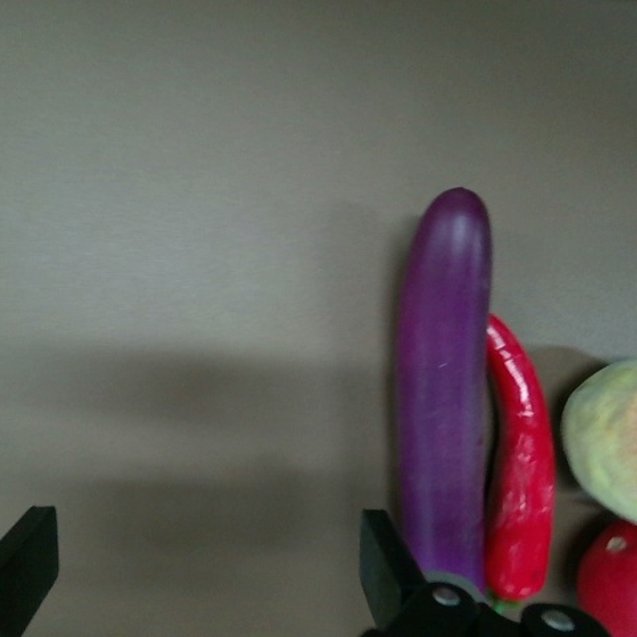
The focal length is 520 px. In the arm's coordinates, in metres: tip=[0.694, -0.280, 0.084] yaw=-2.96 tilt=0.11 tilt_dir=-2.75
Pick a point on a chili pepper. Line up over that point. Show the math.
Chili pepper: pixel (520, 507)
Spot straight below the gripper: (203, 440)
Offset right in the picture ≈ 0.151 m
Offset up in the picture ≈ -0.035 m
Picture right, in the arm's axes = (cos(yaw), sin(yaw)) = (cos(-2.96), sin(-2.96)) = (-0.984, -0.181)
Picture up, in the arm's axes = (-sin(yaw), cos(yaw)) = (0.181, -0.984)
Move = offset right × picture right + offset up × picture up = 0.151 × (-0.984, -0.181) + (-0.035) × (0.181, -0.984) = (-0.155, 0.007) m
Target = tip + move = (0.694, -0.280) + (-0.155, 0.007) = (0.539, -0.273) m
Distance to move = √((-0.155)² + 0.007²) = 0.155 m
Lined up before moving (within 0.02 m)? 0.155 ≥ 0.02, so no
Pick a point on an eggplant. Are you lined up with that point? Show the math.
Eggplant: pixel (443, 311)
Spot straight below the gripper: (203, 440)
Offset right in the picture ≈ 0.104 m
Offset up in the picture ≈ 0.062 m
Picture right, in the arm's axes = (cos(yaw), sin(yaw)) = (cos(-2.96), sin(-2.96)) = (-0.984, -0.181)
Picture up, in the arm's axes = (-sin(yaw), cos(yaw)) = (0.181, -0.984)
Move = offset right × picture right + offset up × picture up = 0.104 × (-0.984, -0.181) + 0.062 × (0.181, -0.984) = (-0.091, -0.080) m
Target = tip + move = (0.694, -0.280) + (-0.091, -0.080) = (0.603, -0.360) m
Distance to move = √((-0.091)² + (-0.080)²) = 0.121 m
Lined up (within 0.02 m)? 0.121 ≥ 0.02, so no
